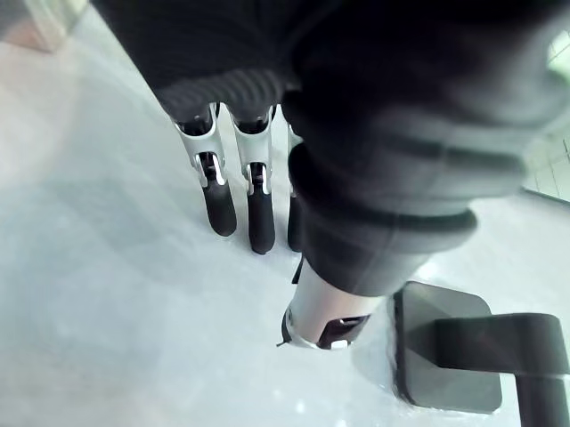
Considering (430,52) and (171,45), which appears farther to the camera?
(171,45)

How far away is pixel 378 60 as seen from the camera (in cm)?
4.3

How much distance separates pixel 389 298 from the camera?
0.155 meters

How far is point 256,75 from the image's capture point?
65mm

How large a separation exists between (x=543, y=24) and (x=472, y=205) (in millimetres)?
163

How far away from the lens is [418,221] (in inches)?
2.10

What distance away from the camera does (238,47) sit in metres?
0.059

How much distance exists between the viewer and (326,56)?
47 millimetres

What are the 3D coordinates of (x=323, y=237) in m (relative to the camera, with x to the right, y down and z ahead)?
(0.007, 0.003, 0.061)

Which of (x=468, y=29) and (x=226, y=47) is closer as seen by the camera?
(x=468, y=29)

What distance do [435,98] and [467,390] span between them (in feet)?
0.497

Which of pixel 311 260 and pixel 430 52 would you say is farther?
pixel 311 260

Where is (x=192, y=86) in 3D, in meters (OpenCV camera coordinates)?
(-0.026, -0.036, 0.072)

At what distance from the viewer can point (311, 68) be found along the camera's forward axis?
51 mm

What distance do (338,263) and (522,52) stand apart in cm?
4.8

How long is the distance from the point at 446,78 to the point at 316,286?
5.1 cm

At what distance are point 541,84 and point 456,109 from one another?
0.044 feet

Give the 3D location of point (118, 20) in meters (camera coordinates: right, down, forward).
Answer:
(-0.039, -0.045, 0.060)

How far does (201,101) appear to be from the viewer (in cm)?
7.8

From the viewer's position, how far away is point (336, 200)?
5.4 centimetres

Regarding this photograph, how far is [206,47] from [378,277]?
0.215 ft
